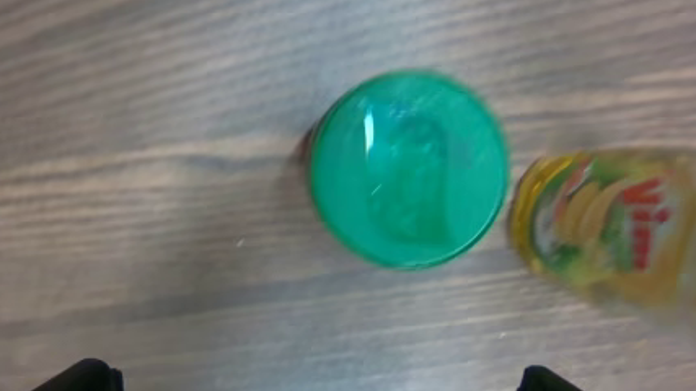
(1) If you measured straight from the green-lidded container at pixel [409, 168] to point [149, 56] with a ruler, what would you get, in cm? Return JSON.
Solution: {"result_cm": 14.4}
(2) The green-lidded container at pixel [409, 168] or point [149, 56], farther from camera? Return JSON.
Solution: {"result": "point [149, 56]"}
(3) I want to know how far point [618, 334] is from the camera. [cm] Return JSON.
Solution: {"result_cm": 27.5}
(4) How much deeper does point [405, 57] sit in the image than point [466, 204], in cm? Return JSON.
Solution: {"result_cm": 7.8}
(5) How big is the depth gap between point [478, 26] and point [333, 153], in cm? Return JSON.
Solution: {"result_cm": 8.6}
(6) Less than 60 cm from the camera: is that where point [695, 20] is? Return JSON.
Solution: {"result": true}
